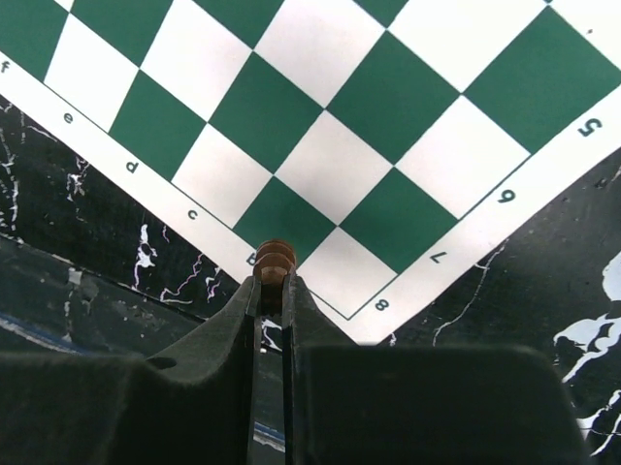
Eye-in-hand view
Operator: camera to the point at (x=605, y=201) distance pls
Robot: Maybe 16.8 centimetres.
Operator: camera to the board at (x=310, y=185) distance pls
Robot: Maybe 18.7 centimetres.
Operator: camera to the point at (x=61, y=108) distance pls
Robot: Maybe 19.5 centimetres.
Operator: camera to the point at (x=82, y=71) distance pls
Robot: Maybe 18.5 centimetres.
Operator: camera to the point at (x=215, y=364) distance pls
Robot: Maybe 7.1 centimetres.
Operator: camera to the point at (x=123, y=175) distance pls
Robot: Maybe 20.3 centimetres.
